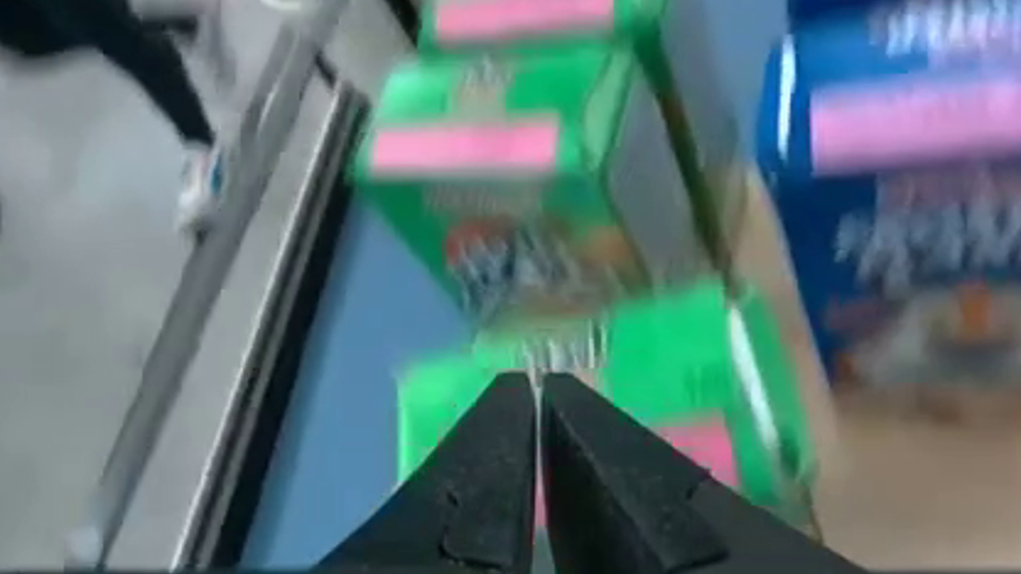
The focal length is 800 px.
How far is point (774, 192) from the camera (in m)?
0.16
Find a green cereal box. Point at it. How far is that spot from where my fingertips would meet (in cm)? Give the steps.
Where the fingertips would meet: at (537, 406), depth ≈ 11.0 cm
Green cereal box: at (514, 165), depth ≈ 18.7 cm
Ahead = object depth − fingertip depth = 18.7 − 11.0 = 7.7 cm
Right of the fingertips ≈ 0.2 cm
Down from the fingertips ≈ -4.3 cm
Straight-line distance = √(ahead² + right² + down²) = √(7.7² + 0.2² + (-4.3)²) = 8.8 cm
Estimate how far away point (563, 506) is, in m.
0.09
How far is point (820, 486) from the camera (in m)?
0.23
